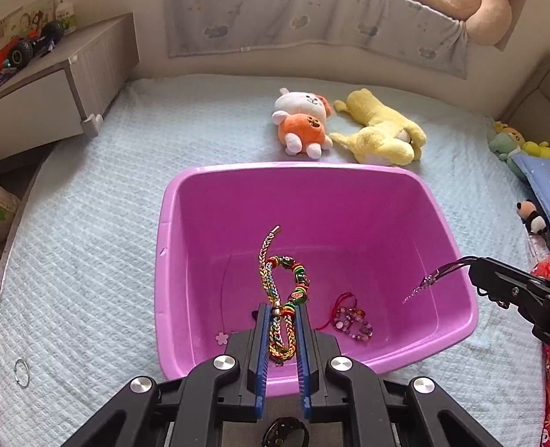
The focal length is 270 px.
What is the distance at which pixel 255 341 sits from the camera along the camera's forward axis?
0.294 ft

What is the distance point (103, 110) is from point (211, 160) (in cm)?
33.8

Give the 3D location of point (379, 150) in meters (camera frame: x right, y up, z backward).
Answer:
(0.232, 0.167, -0.558)

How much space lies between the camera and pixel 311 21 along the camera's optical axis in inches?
27.54

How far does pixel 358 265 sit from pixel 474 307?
242 millimetres

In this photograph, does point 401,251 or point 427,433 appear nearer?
point 427,433

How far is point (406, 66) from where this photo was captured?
83.9 cm

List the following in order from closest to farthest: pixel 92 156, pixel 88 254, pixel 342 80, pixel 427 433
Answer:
pixel 427 433
pixel 88 254
pixel 92 156
pixel 342 80

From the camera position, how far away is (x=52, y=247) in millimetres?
406

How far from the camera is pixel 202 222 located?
1.192ft

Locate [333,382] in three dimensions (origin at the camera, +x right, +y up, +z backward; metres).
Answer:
(0.017, -0.047, -0.069)

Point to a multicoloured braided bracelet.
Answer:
[278, 288]

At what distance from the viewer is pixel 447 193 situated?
2.067 feet

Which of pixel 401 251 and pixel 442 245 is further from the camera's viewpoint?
pixel 401 251

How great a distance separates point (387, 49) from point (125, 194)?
97.2 centimetres

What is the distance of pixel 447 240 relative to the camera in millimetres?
309

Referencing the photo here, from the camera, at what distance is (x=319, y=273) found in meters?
0.458

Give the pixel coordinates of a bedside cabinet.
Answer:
(41, 82)

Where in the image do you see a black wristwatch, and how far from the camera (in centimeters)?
[284,439], 29.8 centimeters

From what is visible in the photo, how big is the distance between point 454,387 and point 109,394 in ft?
1.976

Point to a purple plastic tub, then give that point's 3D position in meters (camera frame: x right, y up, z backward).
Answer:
(177,231), at (-0.108, -0.008, -0.285)

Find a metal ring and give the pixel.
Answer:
(22, 372)
